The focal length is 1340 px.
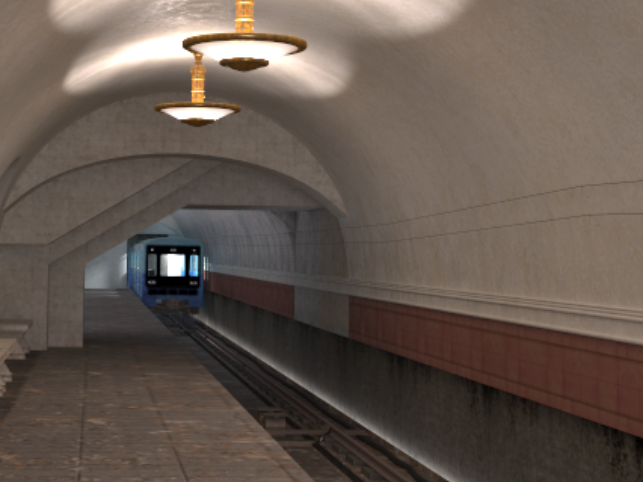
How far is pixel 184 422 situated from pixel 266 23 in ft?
13.5

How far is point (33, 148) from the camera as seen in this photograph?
18.6 metres

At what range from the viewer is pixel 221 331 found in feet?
141

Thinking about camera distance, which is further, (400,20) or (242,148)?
(242,148)

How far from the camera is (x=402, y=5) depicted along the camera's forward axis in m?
11.2

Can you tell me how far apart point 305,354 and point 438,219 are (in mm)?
11178

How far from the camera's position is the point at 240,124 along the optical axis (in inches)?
798

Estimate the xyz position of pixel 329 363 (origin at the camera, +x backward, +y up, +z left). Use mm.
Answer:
(-23655, -2116, -125)

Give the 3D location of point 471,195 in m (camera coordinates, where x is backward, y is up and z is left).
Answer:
(-13.91, 0.47, -1.52)

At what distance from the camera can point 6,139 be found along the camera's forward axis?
14.9 meters

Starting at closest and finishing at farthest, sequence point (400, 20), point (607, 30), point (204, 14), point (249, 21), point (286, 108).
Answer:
point (607, 30)
point (249, 21)
point (400, 20)
point (204, 14)
point (286, 108)

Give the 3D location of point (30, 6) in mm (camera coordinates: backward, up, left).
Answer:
(-9663, 1726, 2143)

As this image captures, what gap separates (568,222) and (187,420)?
4.07 metres

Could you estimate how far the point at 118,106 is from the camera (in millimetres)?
19947

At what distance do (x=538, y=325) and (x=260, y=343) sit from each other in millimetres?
21135

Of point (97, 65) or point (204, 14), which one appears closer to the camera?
point (204, 14)

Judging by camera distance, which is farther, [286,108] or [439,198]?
[286,108]

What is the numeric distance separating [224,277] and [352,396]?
20102mm

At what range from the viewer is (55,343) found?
72.8 feet

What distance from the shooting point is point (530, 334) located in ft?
41.8

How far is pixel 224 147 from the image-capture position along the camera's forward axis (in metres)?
20.2

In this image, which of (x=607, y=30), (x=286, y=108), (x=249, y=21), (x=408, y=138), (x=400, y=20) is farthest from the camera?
(x=286, y=108)

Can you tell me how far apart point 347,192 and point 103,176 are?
3933 millimetres
